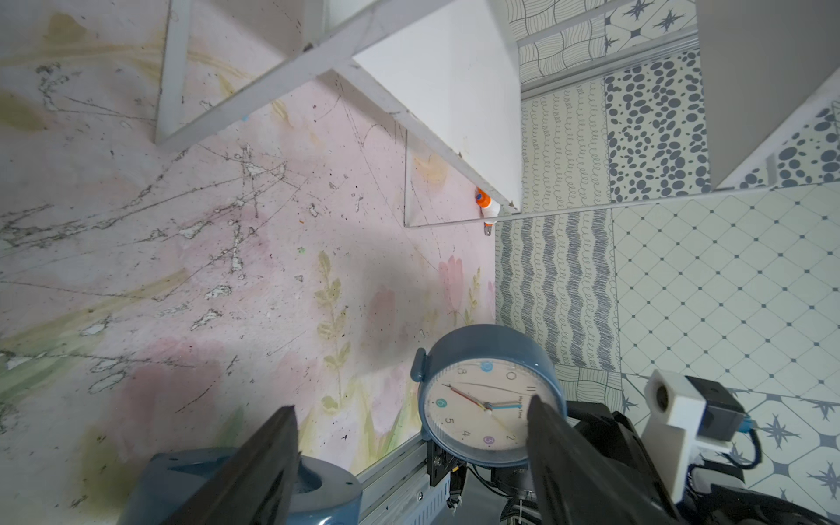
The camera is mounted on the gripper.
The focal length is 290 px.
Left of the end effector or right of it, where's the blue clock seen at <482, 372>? Right.
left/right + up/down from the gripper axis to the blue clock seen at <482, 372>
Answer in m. Right 0.06 metres, down 0.10 metres.
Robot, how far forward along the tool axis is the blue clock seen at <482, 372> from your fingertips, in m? Around 0.11 metres.
